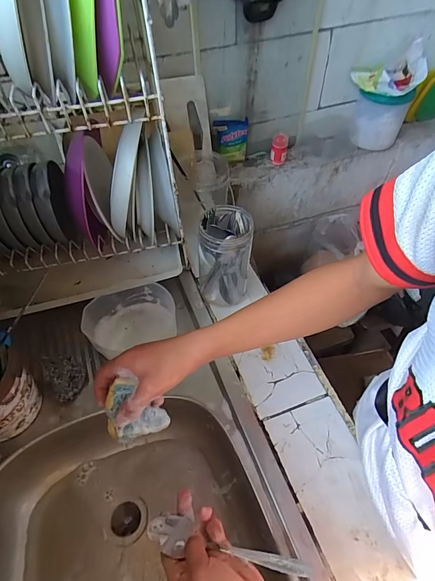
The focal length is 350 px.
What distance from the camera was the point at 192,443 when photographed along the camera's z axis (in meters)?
0.598

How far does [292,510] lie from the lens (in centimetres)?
45.8

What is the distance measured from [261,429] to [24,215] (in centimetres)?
49.7

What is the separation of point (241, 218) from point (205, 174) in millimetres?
253

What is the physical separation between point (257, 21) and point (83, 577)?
107.5 cm

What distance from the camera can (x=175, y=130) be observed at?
2.581 feet

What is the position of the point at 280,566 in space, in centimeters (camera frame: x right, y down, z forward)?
(6.5, 28.2, 35.5)

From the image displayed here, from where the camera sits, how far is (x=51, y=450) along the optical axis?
529 mm

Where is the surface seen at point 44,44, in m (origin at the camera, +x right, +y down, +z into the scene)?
(-0.203, -0.288, 0.408)

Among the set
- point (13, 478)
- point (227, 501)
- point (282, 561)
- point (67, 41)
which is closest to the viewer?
point (282, 561)

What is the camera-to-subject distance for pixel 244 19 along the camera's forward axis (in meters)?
0.743

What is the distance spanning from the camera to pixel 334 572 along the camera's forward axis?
1.381 ft

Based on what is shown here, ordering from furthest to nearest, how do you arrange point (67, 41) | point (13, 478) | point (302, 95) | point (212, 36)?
1. point (302, 95)
2. point (212, 36)
3. point (13, 478)
4. point (67, 41)

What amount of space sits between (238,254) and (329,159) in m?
0.614

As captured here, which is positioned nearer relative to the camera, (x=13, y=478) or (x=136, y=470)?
(x=13, y=478)

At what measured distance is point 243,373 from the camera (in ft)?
1.877

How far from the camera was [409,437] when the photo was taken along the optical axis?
29.8 centimetres

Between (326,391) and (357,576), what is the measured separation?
23.2 centimetres

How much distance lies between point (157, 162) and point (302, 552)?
60.2 cm

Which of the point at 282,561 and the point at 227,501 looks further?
the point at 227,501

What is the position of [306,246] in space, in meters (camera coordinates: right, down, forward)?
(0.315, -0.155, 1.225)

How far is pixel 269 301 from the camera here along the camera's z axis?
1.400ft

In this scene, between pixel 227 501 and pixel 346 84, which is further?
pixel 346 84
